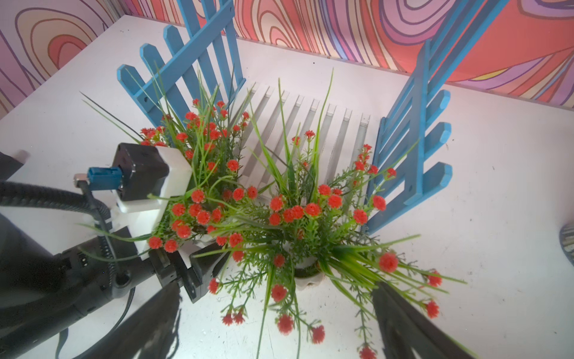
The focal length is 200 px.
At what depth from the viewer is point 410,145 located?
205 mm

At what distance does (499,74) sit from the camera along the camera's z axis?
421 mm

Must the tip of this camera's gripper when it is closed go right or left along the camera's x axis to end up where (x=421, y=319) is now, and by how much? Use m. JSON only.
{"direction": "right", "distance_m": 0.050}

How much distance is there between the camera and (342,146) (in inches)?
14.17

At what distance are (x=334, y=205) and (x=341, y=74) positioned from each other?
0.395 m

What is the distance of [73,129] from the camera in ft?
1.215

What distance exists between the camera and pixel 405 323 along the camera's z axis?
0.246 ft

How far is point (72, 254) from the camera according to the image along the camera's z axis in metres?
0.166

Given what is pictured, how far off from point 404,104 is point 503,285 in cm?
26.2

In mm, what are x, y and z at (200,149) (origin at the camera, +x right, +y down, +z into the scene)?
(-74, -26, 187)

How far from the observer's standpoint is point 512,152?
362 millimetres

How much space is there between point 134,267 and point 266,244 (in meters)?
0.125

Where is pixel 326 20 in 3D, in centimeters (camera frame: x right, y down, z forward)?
(10.6, -33.1, 45.2)

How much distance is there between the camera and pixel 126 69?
208 millimetres

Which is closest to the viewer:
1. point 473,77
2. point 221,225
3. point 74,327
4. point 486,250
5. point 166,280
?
point 221,225

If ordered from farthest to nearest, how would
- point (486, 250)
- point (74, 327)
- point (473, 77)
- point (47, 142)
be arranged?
1. point (473, 77)
2. point (47, 142)
3. point (486, 250)
4. point (74, 327)

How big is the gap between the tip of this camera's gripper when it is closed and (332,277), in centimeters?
7.0

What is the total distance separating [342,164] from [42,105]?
587mm

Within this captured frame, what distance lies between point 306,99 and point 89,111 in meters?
0.425

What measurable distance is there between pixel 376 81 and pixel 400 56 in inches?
3.65

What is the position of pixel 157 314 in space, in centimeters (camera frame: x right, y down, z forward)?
(-4.4, 4.5, 7.2)

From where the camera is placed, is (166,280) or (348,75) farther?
(348,75)

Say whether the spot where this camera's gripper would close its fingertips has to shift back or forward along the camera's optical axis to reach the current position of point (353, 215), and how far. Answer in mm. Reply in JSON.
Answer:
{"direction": "forward", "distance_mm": 49}

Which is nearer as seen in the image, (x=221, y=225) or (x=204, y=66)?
(x=221, y=225)

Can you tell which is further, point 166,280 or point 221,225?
point 166,280

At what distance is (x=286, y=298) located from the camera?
5.16 inches

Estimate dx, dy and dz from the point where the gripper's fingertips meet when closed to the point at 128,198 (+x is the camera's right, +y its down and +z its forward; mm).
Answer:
(-112, -37, 53)
